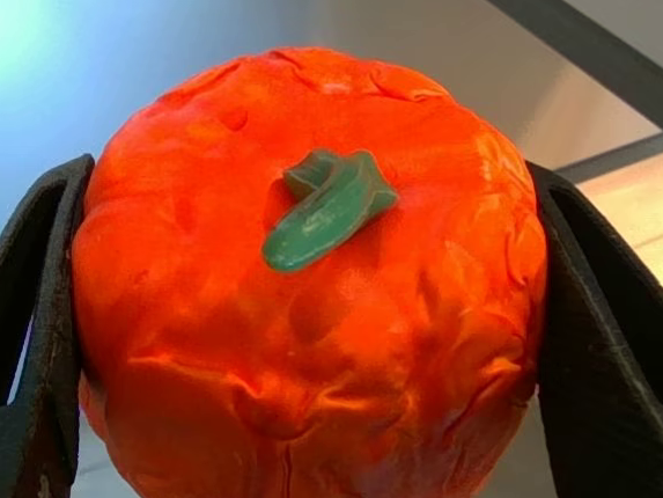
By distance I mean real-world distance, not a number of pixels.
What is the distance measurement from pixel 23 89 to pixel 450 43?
1.914 feet

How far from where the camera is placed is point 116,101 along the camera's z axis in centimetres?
72.1

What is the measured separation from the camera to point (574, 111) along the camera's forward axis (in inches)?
53.24

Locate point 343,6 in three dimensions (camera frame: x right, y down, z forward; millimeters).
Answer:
(10, -268, 819)

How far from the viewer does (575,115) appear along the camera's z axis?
1359 mm

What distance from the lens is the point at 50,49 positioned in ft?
2.080

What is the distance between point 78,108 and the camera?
694mm

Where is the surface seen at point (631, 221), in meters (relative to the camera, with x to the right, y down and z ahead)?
(0.561, -0.055, 1.500)

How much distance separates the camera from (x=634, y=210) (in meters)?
1.536

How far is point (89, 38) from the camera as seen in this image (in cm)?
65.8

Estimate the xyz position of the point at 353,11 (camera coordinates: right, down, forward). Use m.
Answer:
(0.022, -0.268, 0.836)

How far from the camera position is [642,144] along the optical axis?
5.160ft

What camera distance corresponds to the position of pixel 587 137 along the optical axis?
4.717ft
